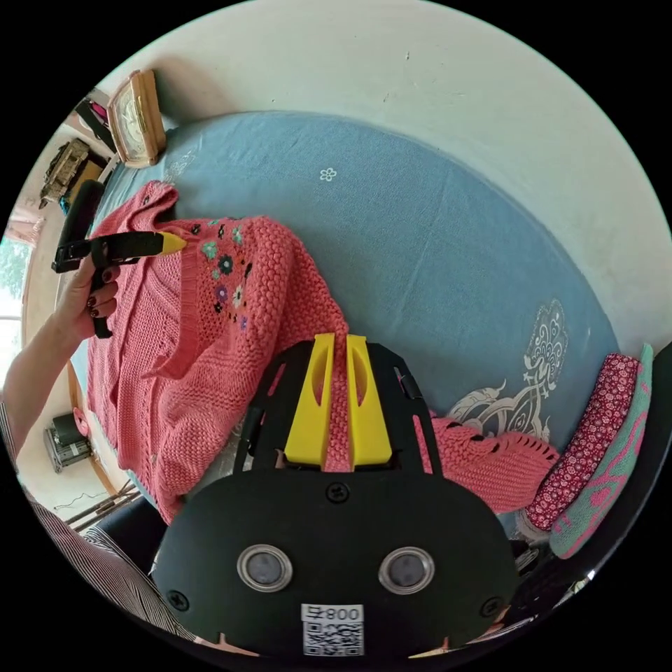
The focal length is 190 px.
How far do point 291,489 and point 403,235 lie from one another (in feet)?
0.686

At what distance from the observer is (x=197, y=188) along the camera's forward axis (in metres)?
0.191

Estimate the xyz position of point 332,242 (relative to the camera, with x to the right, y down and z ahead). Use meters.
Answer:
(-0.006, -0.098, 0.181)

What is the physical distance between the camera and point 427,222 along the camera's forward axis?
0.169 m

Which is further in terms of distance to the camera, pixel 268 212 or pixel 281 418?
pixel 268 212

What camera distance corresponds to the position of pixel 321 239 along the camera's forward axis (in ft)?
0.598

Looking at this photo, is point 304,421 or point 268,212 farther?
point 268,212

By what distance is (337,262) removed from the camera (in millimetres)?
182

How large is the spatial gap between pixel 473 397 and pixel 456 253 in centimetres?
15.2

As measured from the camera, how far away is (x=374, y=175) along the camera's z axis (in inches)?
6.73

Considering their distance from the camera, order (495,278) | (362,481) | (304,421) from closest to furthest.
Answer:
(362,481) → (304,421) → (495,278)

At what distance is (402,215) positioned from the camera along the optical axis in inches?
6.74

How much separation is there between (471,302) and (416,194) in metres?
0.130

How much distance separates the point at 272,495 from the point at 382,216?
22.3 centimetres

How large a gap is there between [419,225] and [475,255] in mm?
68

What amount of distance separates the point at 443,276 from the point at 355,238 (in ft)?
0.310

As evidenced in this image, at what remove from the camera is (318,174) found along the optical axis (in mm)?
178

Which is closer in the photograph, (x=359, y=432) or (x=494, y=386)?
(x=359, y=432)

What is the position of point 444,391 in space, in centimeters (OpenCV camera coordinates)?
(10.7, 5.2, 17.8)

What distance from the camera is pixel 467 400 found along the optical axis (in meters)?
0.176

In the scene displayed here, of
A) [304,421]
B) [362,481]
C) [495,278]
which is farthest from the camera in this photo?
[495,278]

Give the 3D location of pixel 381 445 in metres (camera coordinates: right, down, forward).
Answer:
(0.015, 0.037, 0.062)

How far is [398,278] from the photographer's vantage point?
0.579ft
